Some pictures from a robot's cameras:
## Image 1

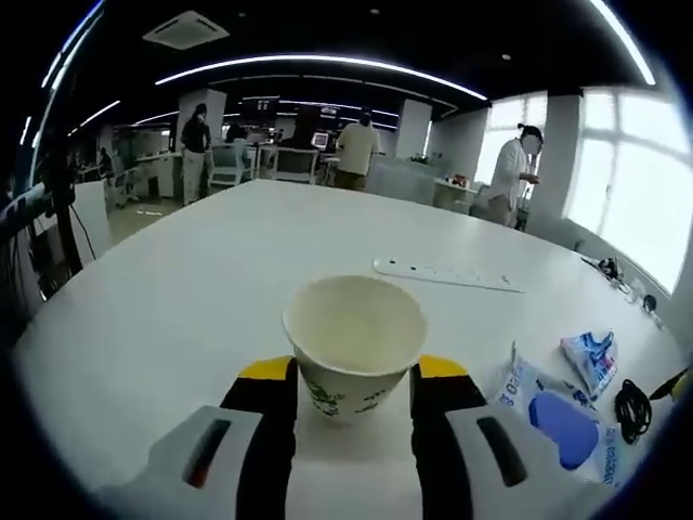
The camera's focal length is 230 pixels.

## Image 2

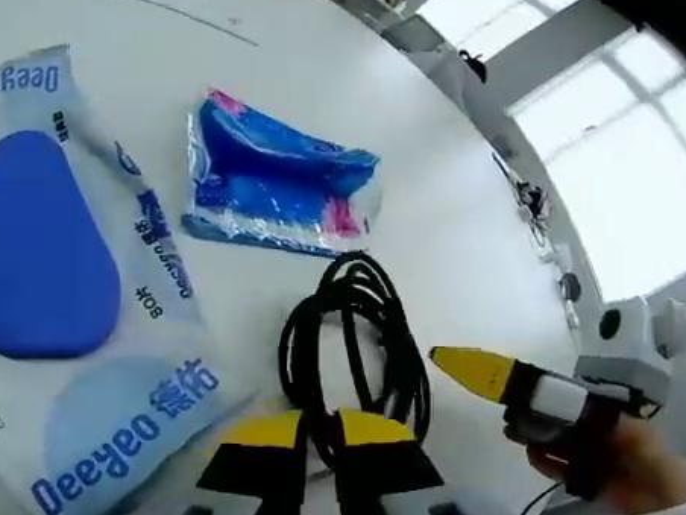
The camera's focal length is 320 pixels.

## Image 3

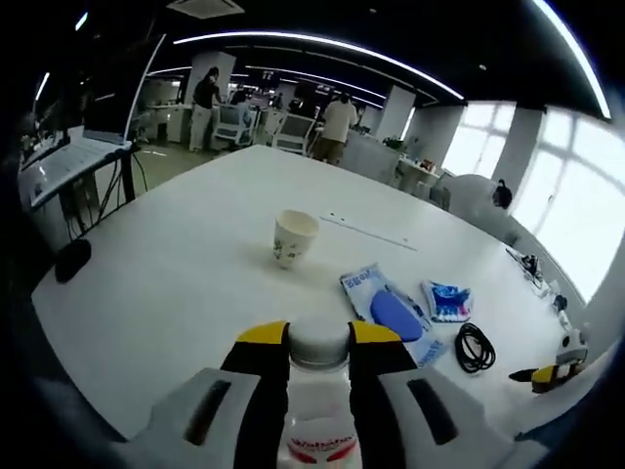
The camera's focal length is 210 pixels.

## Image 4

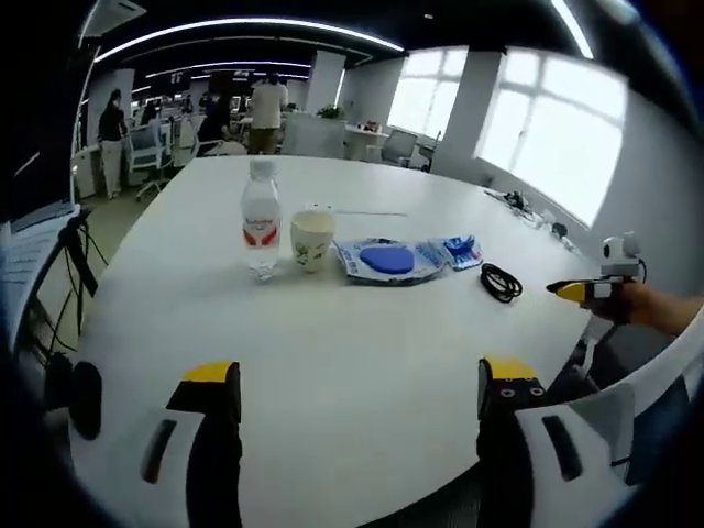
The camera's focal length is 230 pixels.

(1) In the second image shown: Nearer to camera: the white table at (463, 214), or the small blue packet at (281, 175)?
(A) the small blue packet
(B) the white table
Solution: A
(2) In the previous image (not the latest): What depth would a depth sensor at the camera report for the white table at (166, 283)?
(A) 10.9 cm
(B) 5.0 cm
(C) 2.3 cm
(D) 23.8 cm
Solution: D
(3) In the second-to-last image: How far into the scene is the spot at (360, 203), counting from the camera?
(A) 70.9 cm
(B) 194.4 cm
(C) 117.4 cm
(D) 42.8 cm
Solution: A
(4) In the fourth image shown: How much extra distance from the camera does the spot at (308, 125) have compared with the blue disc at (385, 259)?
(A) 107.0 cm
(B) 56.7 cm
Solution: A
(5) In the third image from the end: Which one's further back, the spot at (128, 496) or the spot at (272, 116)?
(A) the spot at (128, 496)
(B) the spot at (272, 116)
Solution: B
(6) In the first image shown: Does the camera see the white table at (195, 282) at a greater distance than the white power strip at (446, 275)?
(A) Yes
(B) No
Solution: B
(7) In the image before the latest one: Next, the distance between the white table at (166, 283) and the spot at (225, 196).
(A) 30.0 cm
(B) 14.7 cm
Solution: A
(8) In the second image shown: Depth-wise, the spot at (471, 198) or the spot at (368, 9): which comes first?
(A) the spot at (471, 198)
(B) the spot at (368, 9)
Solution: A
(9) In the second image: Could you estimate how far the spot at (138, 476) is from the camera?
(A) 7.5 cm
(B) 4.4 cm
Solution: A
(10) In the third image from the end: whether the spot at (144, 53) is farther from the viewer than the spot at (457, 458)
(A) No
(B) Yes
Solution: A
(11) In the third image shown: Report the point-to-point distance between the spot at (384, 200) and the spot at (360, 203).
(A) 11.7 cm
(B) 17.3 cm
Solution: B
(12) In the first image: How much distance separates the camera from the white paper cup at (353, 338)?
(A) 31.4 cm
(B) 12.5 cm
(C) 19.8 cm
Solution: B
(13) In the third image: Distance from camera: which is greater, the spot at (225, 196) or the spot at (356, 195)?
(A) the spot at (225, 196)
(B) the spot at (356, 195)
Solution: B
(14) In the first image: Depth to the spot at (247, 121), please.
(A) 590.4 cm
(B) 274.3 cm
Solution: B
